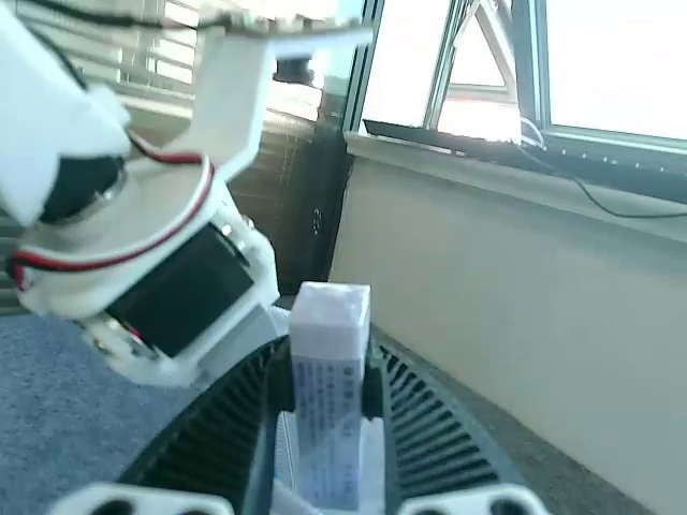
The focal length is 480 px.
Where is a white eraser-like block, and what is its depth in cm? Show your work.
Position in the image: (327, 417)
Endpoints: (295, 394), (360, 397)
Size in pixels = √((360 - 295)² + (397 - 394)²) = 65 px
True size ≈ 1.6 cm
Distance = focal length · true size / size in pixels = 480 · 1.6 / 65 = 11.8 cm
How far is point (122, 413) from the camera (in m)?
0.402
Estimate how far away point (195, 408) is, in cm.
9.7
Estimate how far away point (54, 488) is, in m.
0.315
